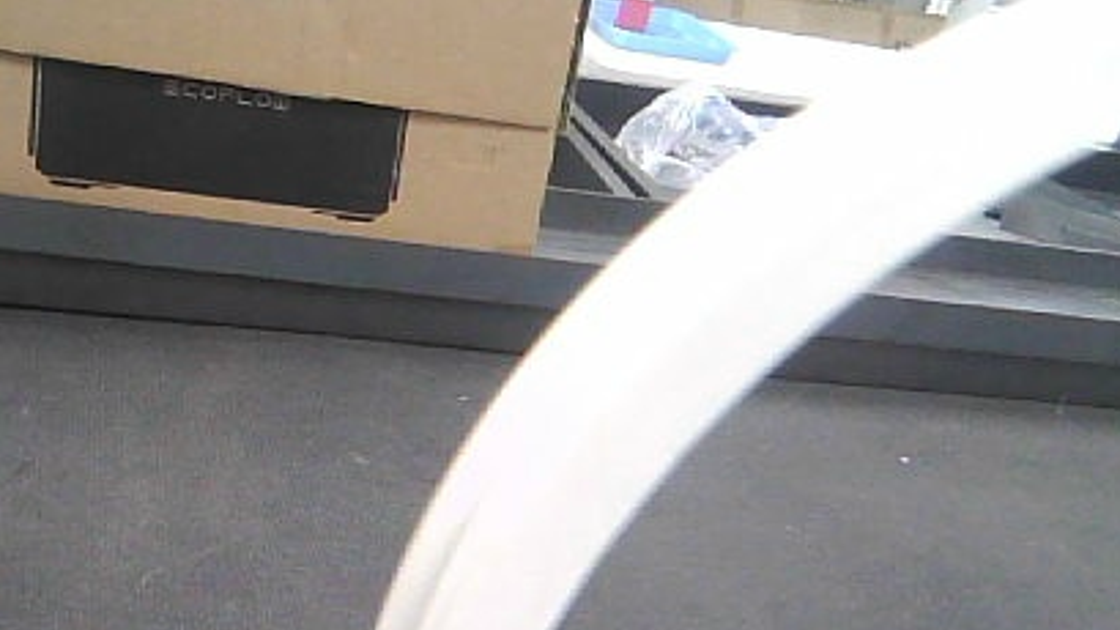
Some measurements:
Q: Seen from the camera, does reaching the white PVC pipe at (718,250) from its left put the hand between the black panel at (217,124) and the white PVC pipe at (718,250)?
A: yes
Q: Suppose the black panel at (217,124) gets packed so it sits right over the white PVC pipe at (718,250). In the photo, does the black panel at (217,124) move right or left?
A: right
Q: For an observer way out past the black panel at (217,124) and the white PVC pipe at (718,250), facing the camera, which would be the background object, the white PVC pipe at (718,250) or the black panel at (217,124)?
A: the white PVC pipe
